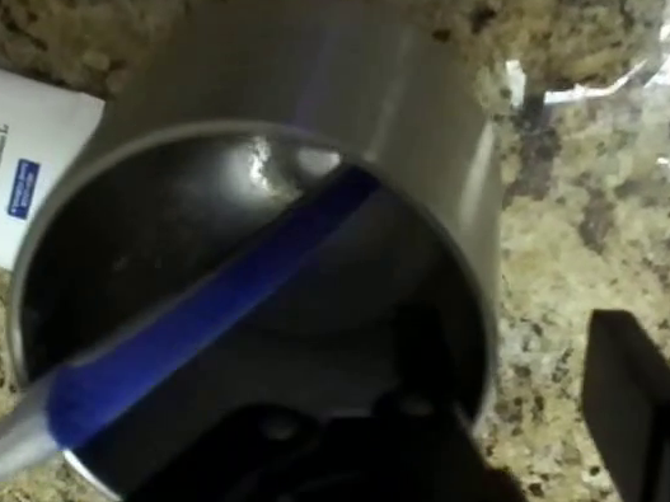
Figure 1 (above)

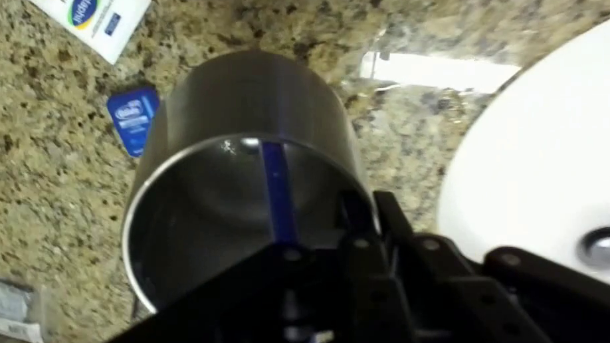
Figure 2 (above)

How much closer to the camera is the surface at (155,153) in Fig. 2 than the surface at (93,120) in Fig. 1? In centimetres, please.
9.7 cm

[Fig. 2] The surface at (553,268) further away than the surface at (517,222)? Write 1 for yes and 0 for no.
0

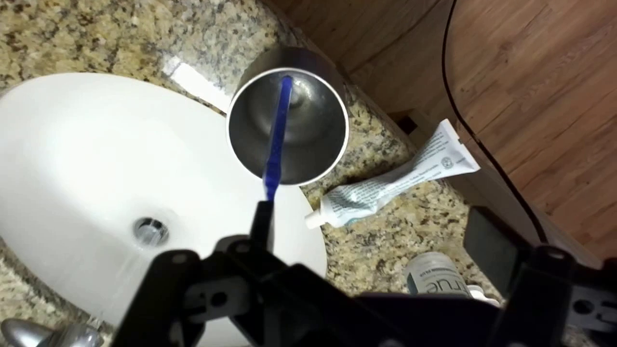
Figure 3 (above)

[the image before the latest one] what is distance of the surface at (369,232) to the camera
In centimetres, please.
approx. 13.7 cm

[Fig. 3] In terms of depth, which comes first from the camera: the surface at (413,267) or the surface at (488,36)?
the surface at (413,267)

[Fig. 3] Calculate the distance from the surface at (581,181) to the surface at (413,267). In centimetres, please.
approx. 130.2 cm

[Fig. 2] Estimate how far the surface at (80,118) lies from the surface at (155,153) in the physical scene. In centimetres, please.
approx. 28.4 cm

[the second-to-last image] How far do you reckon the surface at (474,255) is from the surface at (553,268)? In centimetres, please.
approx. 28.5 cm

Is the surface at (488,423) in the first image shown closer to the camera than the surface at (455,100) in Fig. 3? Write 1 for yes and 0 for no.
1

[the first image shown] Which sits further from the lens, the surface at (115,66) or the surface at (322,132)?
the surface at (115,66)

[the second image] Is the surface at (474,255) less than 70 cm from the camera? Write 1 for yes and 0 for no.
1

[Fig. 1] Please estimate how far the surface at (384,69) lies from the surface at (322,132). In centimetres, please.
approx. 3.3 cm

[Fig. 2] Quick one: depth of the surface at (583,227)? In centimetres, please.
approx. 36.4 cm

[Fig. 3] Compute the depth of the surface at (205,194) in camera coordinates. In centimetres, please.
approx. 52.7 cm

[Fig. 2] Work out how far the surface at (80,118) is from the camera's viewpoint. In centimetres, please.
approx. 39.7 cm

